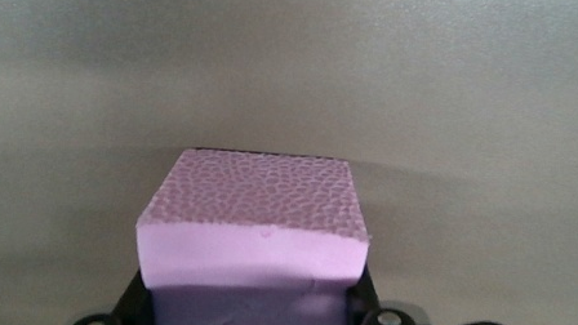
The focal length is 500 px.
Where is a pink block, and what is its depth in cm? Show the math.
Position in the image: (252, 240)
Edges: (142, 274), (360, 274)
Span in the image = 360 - 142 = 218 px
Physical span ~ 5.5 cm
Depth = focal length * physical span / span in the image = 500 * 5.5 / 218 = 12.6 cm
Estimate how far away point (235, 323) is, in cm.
12.8
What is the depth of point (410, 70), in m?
0.175
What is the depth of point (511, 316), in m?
0.193
